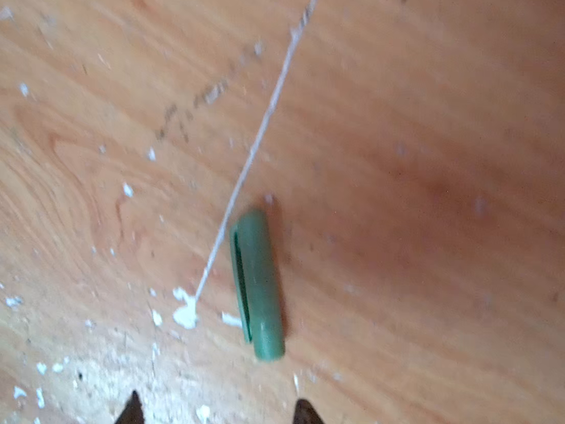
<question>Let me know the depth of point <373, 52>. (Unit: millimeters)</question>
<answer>About 152 mm from the camera.</answer>
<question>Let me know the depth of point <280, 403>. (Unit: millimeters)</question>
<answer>About 154 mm from the camera.</answer>
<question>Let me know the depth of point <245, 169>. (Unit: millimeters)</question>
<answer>About 149 mm from the camera.</answer>
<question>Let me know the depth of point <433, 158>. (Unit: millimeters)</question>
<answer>About 155 mm from the camera.</answer>
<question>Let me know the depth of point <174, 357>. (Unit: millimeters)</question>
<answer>About 149 mm from the camera.</answer>
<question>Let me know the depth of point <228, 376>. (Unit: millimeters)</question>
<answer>About 151 mm from the camera.</answer>
